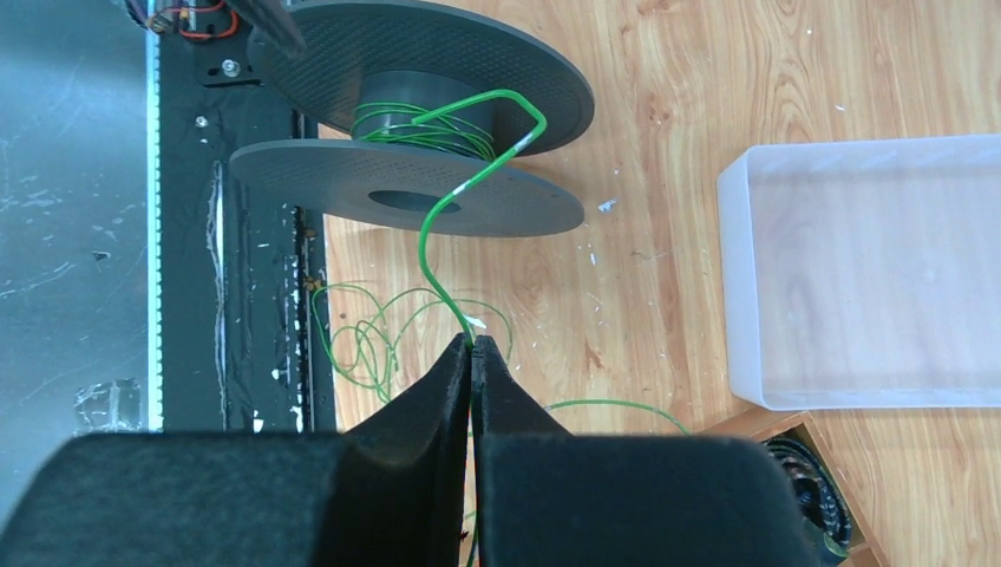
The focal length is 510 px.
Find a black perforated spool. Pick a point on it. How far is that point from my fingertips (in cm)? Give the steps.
Where the fingertips would meet: pixel (475, 347), depth ~ 14.9 cm
Black perforated spool: pixel (370, 38), depth ~ 23.8 cm
Ahead = object depth - fingertip depth = 23.8 - 14.9 = 8.9 cm
Right of the fingertips ~ -5.3 cm
Down from the fingertips ~ -13.4 cm
Total distance = sqrt(ahead**2 + right**2 + down**2) = sqrt(8.9**2 + (-5.3)**2 + (-13.4)**2) = 16.9 cm
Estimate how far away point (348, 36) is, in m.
0.24
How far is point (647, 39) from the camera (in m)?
0.40
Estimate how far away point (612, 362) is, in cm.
38.4
